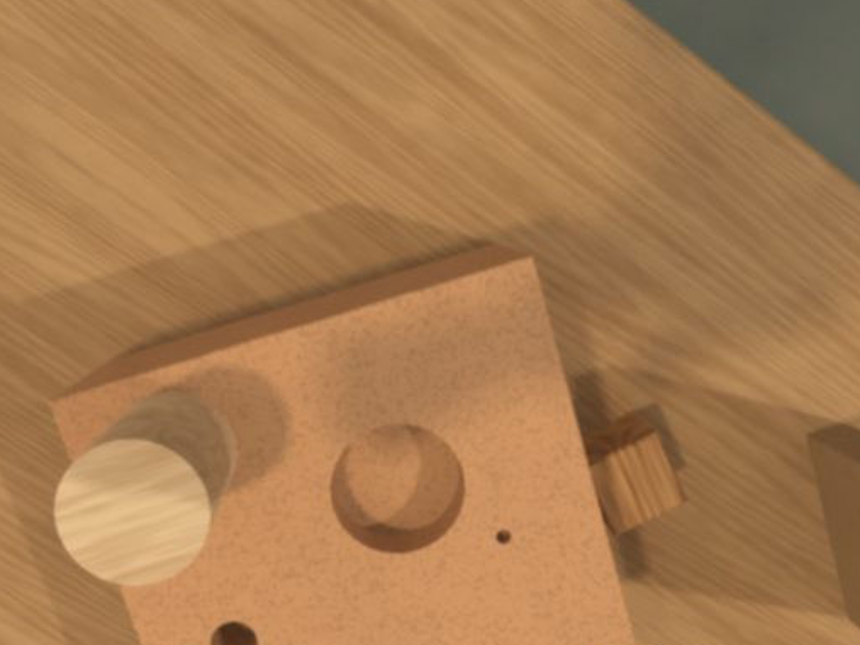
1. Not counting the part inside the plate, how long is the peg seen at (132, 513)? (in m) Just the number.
0.046
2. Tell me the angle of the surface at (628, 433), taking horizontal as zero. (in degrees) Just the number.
90
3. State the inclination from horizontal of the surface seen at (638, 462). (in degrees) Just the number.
0
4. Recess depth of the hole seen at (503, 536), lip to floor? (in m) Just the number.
0.005
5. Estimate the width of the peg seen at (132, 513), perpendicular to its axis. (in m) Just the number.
0.033
